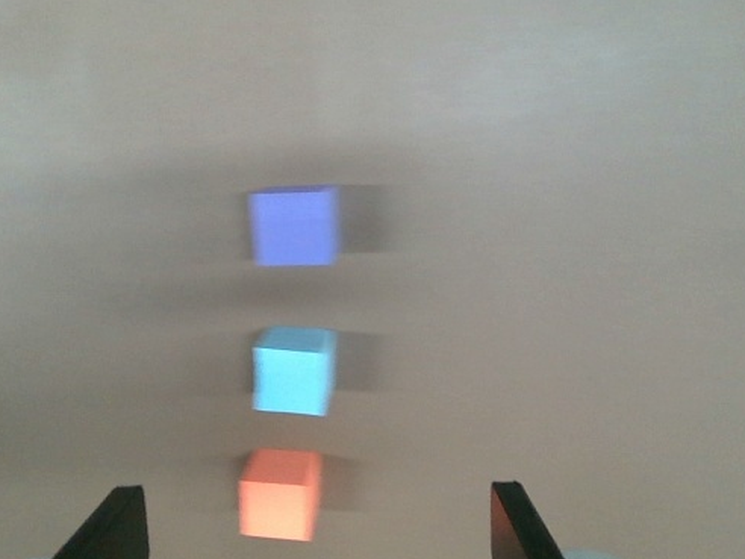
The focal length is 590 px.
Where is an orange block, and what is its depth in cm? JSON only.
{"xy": [282, 477], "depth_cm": 55.7}
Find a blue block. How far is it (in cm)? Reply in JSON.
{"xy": [291, 356], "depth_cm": 50.9}
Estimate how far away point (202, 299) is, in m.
0.565
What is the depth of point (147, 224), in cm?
54.9
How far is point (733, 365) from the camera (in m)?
0.535
